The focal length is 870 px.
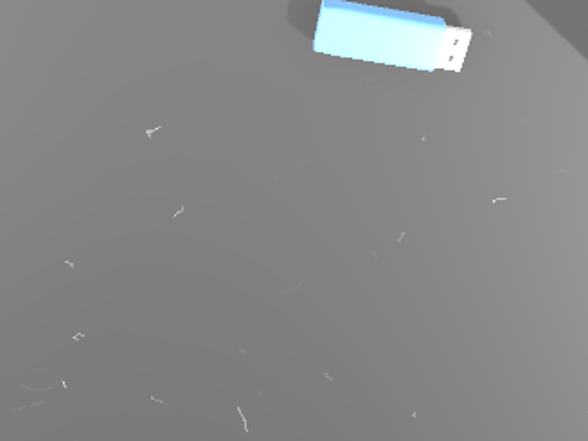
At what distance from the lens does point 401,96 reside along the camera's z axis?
30.1 cm

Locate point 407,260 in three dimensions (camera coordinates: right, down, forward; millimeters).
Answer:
(45, 16, 347)

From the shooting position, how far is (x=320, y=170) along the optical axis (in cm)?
32.0

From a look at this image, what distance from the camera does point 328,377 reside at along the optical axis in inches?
15.30

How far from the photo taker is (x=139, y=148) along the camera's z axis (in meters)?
0.32

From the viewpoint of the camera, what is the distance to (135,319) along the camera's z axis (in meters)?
0.37

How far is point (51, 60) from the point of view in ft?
0.96

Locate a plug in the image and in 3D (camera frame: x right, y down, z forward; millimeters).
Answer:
(389, 36), at (31, -59, 279)

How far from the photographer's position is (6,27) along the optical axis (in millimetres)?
286

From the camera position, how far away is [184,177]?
0.32 metres

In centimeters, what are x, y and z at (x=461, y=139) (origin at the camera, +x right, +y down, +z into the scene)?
(6.0, -2.9, 31.2)

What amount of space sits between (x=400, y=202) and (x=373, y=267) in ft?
0.11
